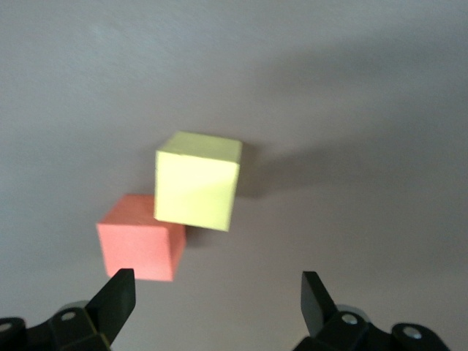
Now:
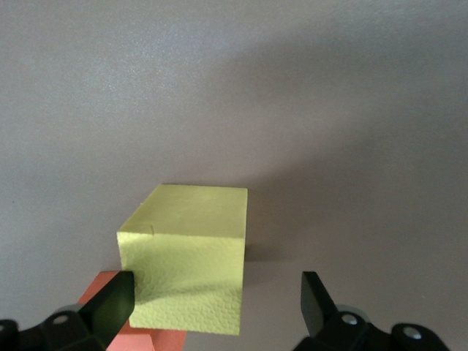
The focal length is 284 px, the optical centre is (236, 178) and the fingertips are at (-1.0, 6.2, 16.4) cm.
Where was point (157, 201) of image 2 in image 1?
[179, 139]
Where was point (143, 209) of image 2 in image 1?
[171, 142]
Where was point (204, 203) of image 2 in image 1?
[211, 144]
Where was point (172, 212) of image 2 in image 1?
[190, 146]
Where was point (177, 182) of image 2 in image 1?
[191, 131]
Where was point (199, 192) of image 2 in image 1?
[207, 138]
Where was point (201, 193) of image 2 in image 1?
[208, 138]
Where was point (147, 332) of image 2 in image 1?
[165, 225]
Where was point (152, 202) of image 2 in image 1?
[176, 139]
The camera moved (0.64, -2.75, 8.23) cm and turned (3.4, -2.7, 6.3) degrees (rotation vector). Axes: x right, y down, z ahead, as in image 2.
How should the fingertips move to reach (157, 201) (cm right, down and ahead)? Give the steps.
Match in image 1: (179, 139)
Lens distortion: small
Corrected for the turn = (179, 139) rotated by (-3.4, 2.7, -6.3) degrees = (190, 162)
Disparity in y = 162 − 201 = -39 px
Pixels from centre = 162 − 178 = -16 px
Depth = (focal length × move down − pixels from centre × move ahead) ÷ disparity = (284 × (-2.75) − (-16) × 8.23) ÷ (-39) = (-781 − (-131.68)) ÷ (-39) = -649.32 ÷ (-39) = 16.6 cm
Right of the camera = (x − centre x) × depth ÷ focal length = (157 − 236) × 16.6 ÷ 284 = -4.6 cm
Down from the camera = (y − centre y) × depth ÷ focal length = (201 − 178) × 16.6 ÷ 284 = 1.3 cm
Offset = (right, down, depth) − fingertips = (-4.6, 1.3, 16.6) − (-1.0, 6.2, 16.4) = (-3.6, -4.9, 0.2) cm
Would closing now pinch that exact spot? no
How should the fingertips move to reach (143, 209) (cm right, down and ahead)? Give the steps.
Match in image 1: (171, 142)
Lens distortion: small
Corrected for the turn = (171, 142) rotated by (-3.4, 2.7, -6.3) degrees = (183, 166)
Disparity in y = 166 − 209 = -43 px
Pixels from centre = 166 − 178 = -12 px
Depth = (focal length × move down − pixels from centre × move ahead) ÷ disparity = (284 × (-2.75) − (-12) × 8.23) ÷ (-43) = (-781 − (-98.76)) ÷ (-43) = -682.24 ÷ (-43) = 15.9 cm
Right of the camera = (x − centre x) × depth ÷ focal length = (143 − 236) × 15.9 ÷ 284 = -5.2 cm
Down from the camera = (y − centre y) × depth ÷ focal length = (209 − 178) × 15.9 ÷ 284 = 1.7 cm
Offset = (right, down, depth) − fingertips = (-5.2, 1.7, 15.9) − (-1.0, 6.2, 16.4) = (-4.2, -4.5, -0.5) cm
Would closing now pinch that exact spot? no
